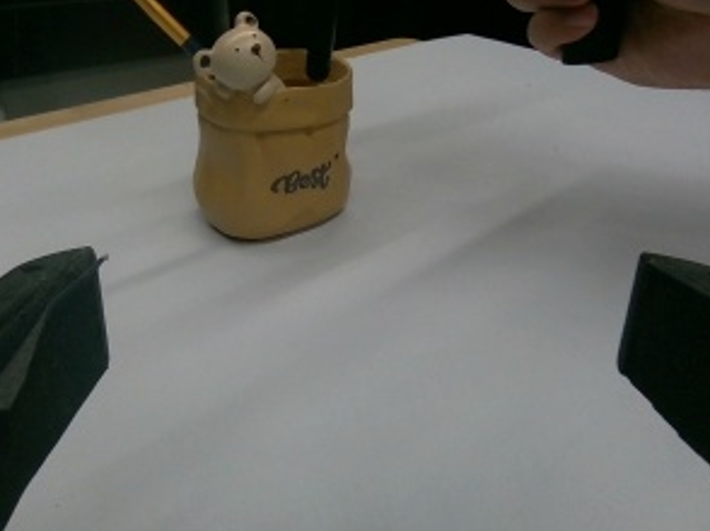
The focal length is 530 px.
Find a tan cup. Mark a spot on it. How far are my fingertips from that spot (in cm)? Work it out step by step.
Where the fingertips would meet: pixel (354, 277), depth ≈ 11.4 cm
Tan cup: pixel (271, 177), depth ≈ 24.7 cm
Ahead = object depth − fingertip depth = 24.7 − 11.4 = 13.3 cm
Right of the fingertips ≈ -2.8 cm
Down from the fingertips ≈ -3.8 cm
Distance = √(ahead² + right² + down²) = √(13.3² + (-2.8)² + (-3.8)²) = 14.1 cm
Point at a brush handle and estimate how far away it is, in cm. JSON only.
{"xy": [595, 49], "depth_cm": 23.8}
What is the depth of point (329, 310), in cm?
22.5
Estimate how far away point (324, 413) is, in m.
0.179
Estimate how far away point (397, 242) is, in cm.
26.9
